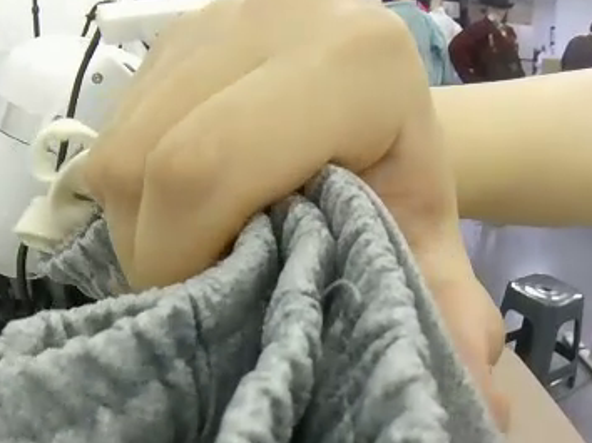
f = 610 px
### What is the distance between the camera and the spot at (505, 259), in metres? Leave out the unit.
3.500

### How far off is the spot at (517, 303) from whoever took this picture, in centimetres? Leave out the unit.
222.6

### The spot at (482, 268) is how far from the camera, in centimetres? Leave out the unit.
337.7

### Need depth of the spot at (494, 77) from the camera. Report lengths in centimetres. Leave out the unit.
374.9

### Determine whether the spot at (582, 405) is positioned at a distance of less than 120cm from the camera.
no

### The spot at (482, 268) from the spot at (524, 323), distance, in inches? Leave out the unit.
42.0

